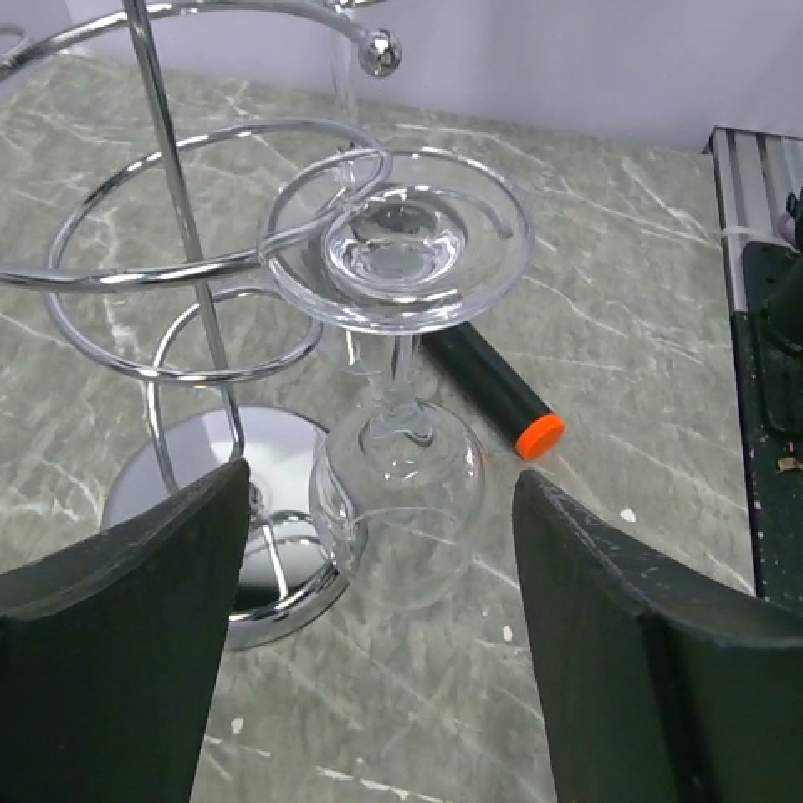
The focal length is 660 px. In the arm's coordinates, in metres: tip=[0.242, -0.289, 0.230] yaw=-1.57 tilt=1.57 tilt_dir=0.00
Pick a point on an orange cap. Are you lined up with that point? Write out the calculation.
Orange cap: at (544, 434)
Where the gripper would land, going straight down: (390, 725)
Error right in the image ≈ 0.088 m
Error up in the image ≈ 0.156 m
Image right, in the arm's axes = (cos(yaw), sin(yaw)) = (cos(-1.57), sin(-1.57)) = (0.001, -1.000)
Image up, in the arm's axes = (-sin(yaw), cos(yaw)) = (1.000, 0.001)
Move = error right × image right + error up × image up = 0.088 × (0.001, -1.000) + 0.156 × (1.000, 0.001) = (0.156, -0.088) m
Target = tip + move = (0.242, -0.289) + (0.156, -0.088) = (0.398, -0.377) m
Length of the move = √(0.156² + (-0.088)²) = 0.179 m
Lined up (within 0.02 m)? 0.179 ≥ 0.02, so no
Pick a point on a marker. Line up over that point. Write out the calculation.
Marker: at (462, 352)
Where the gripper would land, going straight down: (390, 725)
Error right in the image ≈ 0.041 m
Error up in the image ≈ 0.216 m
Image right, in the arm's axes = (cos(yaw), sin(yaw)) = (cos(-1.57), sin(-1.57)) = (0.001, -1.000)
Image up, in the arm's axes = (-sin(yaw), cos(yaw)) = (1.000, 0.001)
Move = error right × image right + error up × image up = 0.041 × (0.001, -1.000) + 0.216 × (1.000, 0.001) = (0.216, -0.041) m
Target = tip + move = (0.242, -0.289) + (0.216, -0.041) = (0.458, -0.330) m
Length of the move = √(0.216² + (-0.041)²) = 0.220 m
Lined up to begin with (within 0.02 m)? 0.220 ≥ 0.02, so no
